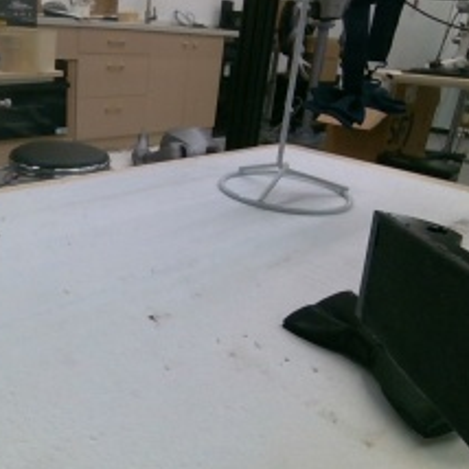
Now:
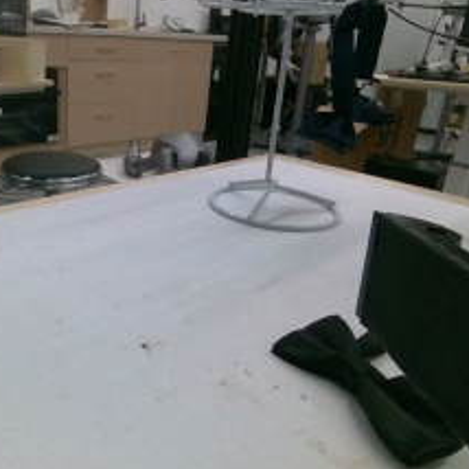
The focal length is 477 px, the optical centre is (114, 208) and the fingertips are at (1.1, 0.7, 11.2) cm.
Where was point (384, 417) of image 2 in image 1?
[398, 388]
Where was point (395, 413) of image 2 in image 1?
[409, 385]
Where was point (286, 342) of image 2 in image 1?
[297, 317]
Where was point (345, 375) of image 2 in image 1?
[357, 349]
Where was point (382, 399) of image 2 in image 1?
[396, 372]
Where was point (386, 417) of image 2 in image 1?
[400, 389]
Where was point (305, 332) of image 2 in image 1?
[317, 307]
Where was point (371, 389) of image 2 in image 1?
[385, 361]
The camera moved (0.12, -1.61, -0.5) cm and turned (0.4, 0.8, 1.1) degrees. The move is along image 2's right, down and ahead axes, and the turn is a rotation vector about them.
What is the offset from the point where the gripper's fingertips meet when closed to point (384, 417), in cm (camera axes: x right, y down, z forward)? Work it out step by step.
In image 1: (398, 388)
Lens distortion: small
Without the rotation = (398, 388) rotated by (-0.4, -0.8, -1.1) degrees = (393, 385)
Shift in y = 385 − 417 = -32 px
Pixels from centre = 385 − 208 = 177 px
Depth = (focal length × move down − pixels from centre × move ahead) / shift = (477 × (-1.61) − 177 × (-0.5)) / (-32) = (-767.97 − (-88.5)) / (-32) = -679.47 / (-32) = 21.2 cm
Right of the camera = (x − centre x) × depth / focal length = (384 − 114) × 21.2 / 477 = 12.0 cm
Down from the camera = (y − centre y) × depth / focal length = (417 − 208) × 21.2 / 477 = 9.3 cm
Offset = (right, down, depth) − fingertips = (12.0, 9.3, 21.2) − (1.1, 0.7, 11.2) = (10.9, 8.6, 10.0) cm
Between the fingers? no
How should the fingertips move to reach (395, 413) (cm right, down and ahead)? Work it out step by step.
In image 1: (409, 385)
Lens distortion: small
Without the rotation = (409, 385) rotated by (-0.4, -0.8, -1.1) degrees = (404, 382)
Shift in y = 382 − 413 = -31 px
Pixels from centre = 382 − 208 = 174 px
Depth = (focal length × move down − pixels from centre × move ahead) / shift = (477 × (-1.61) − 174 × (-0.5)) / (-31) = (-767.97 − (-87)) / (-31) = -680.97 / (-31) = 22.0 cm
Right of the camera ≈ 13.1 cm
Down from the camera ≈ 9.6 cm
Offset = (right, down, depth) − fingertips = (13.1, 9.6, 22.0) − (1.1, 0.7, 11.2) = (12.0, 8.9, 10.8) cm
Between the fingers? no
